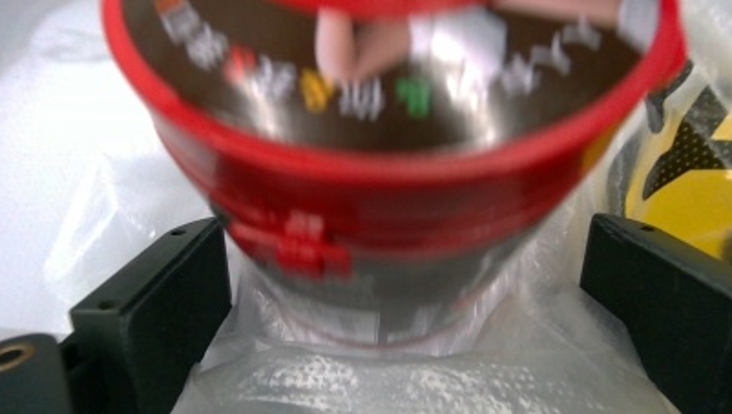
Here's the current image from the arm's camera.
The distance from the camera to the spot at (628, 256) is 7.5 cm.
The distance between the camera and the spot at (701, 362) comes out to 6.1 cm.
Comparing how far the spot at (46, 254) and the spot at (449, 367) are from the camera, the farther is the spot at (46, 254).
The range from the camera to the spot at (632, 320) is 7.5 cm.
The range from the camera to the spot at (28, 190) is 11.6 cm.
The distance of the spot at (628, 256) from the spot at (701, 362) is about 2.0 cm.
